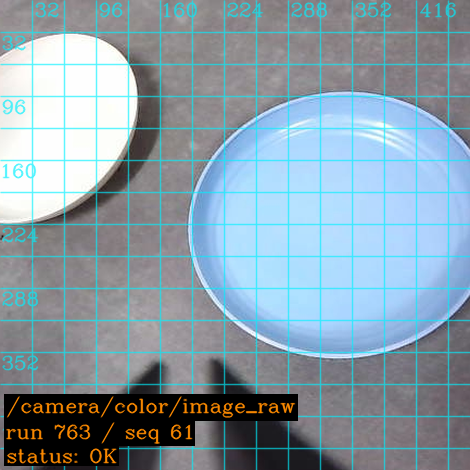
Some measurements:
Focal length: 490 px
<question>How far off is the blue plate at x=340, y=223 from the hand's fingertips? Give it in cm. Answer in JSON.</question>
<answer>{"value_cm": 26.3}</answer>
